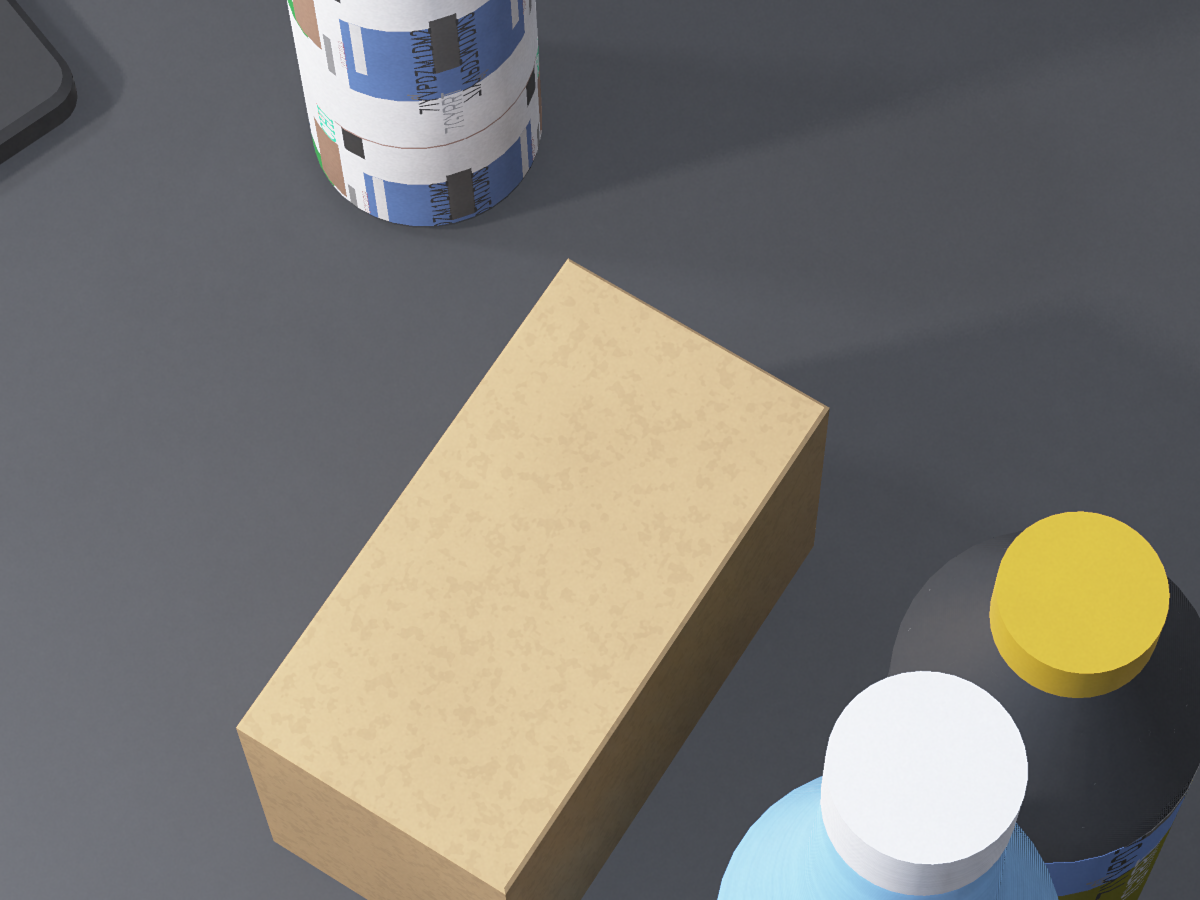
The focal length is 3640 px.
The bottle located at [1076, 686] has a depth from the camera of 24.9 in.
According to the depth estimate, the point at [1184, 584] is 31.4 in from the camera.
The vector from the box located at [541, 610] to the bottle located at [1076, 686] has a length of 4.9 in.
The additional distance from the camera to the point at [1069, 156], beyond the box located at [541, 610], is 4.9 in.
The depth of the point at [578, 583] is 28.2 in.
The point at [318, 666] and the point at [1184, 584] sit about 8.0 in from each other.
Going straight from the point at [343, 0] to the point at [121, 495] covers 5.3 in.
